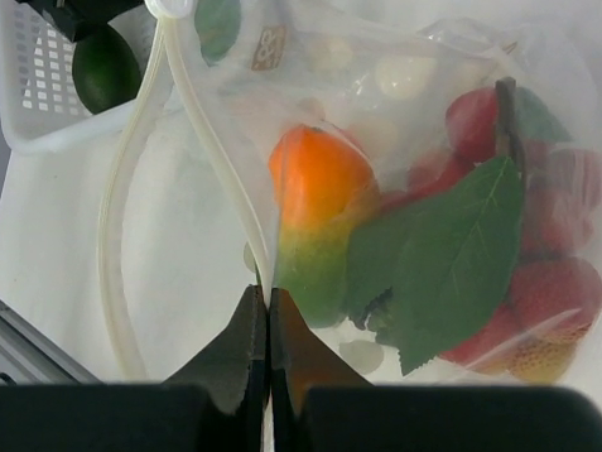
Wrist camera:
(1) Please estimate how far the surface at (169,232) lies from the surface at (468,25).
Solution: Close to 29.6 centimetres.
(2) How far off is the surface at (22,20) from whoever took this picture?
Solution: 42.8 centimetres or so.
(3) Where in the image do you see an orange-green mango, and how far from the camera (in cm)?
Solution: (309,215), 22.6 centimetres
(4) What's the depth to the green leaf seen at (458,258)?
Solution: It's about 21.0 centimetres away.
